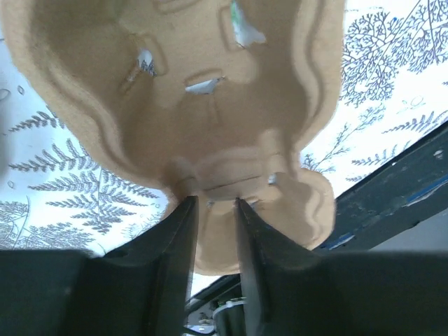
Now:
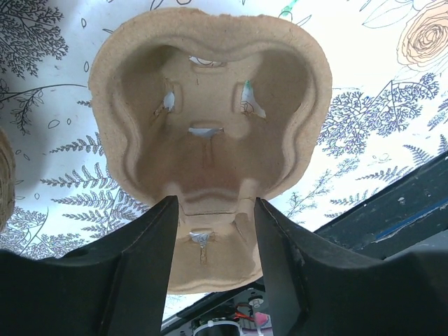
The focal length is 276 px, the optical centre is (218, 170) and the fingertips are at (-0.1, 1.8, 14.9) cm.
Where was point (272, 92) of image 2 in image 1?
[263, 0]
